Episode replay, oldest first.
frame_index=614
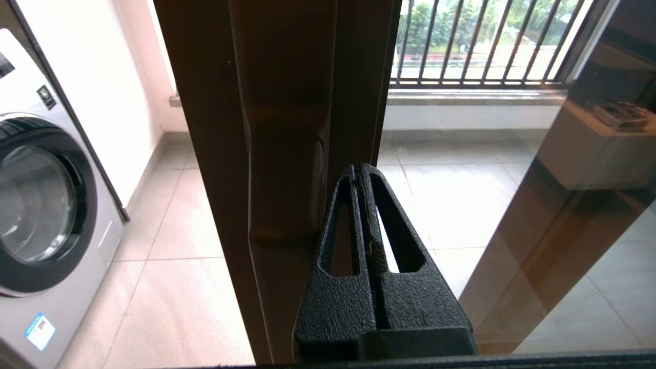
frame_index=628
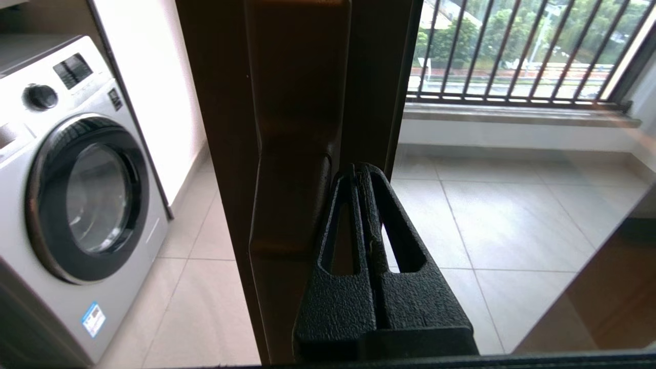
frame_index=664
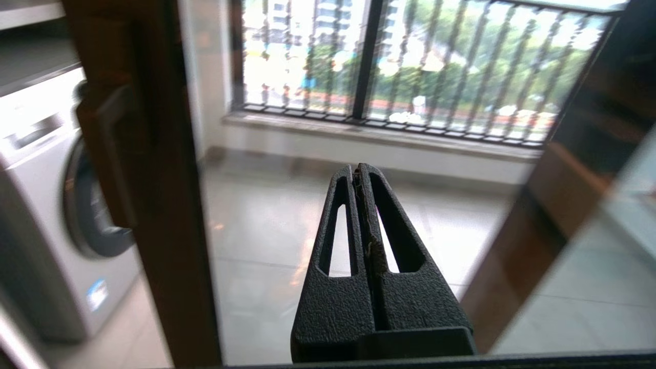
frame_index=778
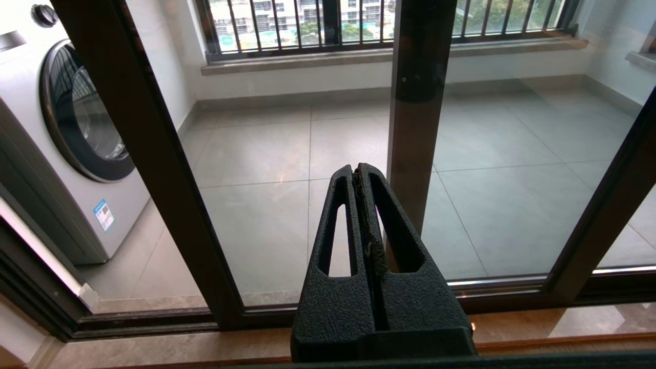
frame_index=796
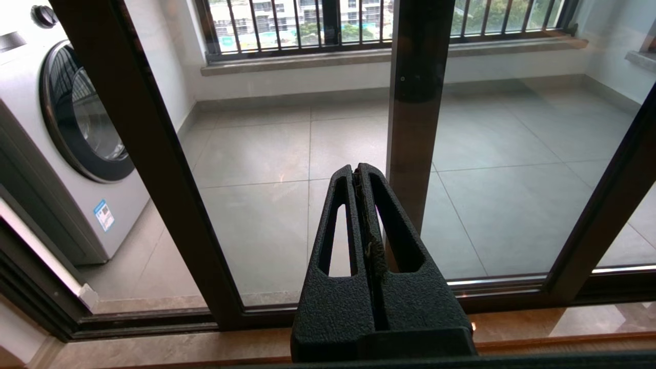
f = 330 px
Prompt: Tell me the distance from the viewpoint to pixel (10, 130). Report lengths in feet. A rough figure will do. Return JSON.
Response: {"value_ft": 3}

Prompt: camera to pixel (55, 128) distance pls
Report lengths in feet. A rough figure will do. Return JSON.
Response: {"value_ft": 3}

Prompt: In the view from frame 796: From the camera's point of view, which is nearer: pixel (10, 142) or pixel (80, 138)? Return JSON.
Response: {"value": "pixel (10, 142)"}

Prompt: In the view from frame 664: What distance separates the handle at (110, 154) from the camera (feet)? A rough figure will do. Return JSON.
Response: {"value_ft": 1}

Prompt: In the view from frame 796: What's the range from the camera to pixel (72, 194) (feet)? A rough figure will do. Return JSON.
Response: {"value_ft": 3}

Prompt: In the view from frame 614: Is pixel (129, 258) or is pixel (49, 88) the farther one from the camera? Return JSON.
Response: {"value": "pixel (129, 258)"}

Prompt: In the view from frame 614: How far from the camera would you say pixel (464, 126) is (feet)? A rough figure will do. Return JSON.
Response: {"value_ft": 7}

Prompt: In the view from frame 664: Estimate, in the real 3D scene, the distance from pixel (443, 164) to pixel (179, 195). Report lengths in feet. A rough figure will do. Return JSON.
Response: {"value_ft": 7}

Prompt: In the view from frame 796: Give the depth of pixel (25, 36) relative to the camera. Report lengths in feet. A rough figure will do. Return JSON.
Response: {"value_ft": 3}

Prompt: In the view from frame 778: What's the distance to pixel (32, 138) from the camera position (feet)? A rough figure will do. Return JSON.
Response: {"value_ft": 3}

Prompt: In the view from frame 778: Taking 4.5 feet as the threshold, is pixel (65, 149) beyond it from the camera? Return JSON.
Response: {"value": false}

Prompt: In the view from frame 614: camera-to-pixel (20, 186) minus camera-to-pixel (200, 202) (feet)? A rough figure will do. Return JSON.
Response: {"value_ft": -2}

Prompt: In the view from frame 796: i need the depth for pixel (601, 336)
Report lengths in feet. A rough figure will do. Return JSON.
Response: {"value_ft": 3}

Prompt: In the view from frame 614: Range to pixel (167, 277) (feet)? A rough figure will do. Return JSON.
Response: {"value_ft": 4}

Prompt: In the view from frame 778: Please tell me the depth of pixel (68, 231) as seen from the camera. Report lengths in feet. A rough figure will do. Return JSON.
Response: {"value_ft": 4}

